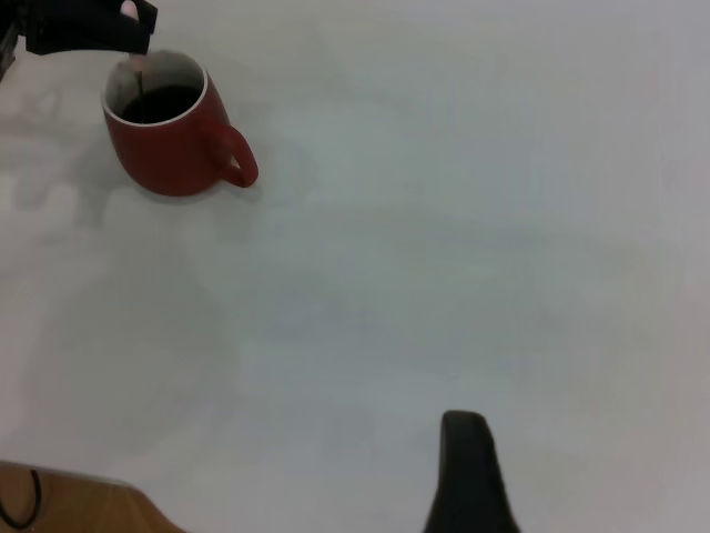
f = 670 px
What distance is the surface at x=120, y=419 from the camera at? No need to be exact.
48cm

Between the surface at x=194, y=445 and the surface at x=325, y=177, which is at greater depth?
the surface at x=325, y=177

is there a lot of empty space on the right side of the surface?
yes, it's mostly bare there

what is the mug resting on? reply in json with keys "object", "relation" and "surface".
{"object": "mug", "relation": "on", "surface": "pale, shiny flat surface"}

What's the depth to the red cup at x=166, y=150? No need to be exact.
52cm

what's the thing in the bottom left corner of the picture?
it's something brown or tan with a thin black curved line on it, only partly in view.

